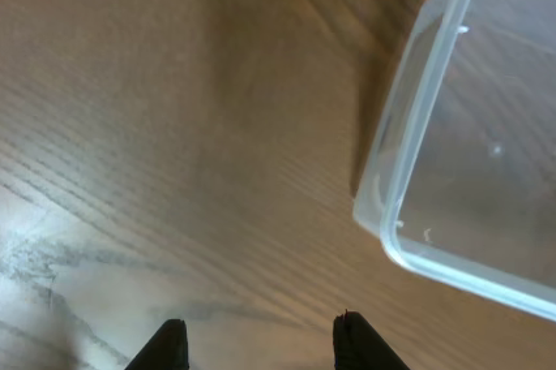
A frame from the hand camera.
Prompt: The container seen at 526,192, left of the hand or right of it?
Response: right

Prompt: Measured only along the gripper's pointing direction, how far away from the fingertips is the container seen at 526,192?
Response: 24.0 cm

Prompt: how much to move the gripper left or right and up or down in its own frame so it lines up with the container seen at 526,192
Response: right: 20.5 cm and down: 8.7 cm

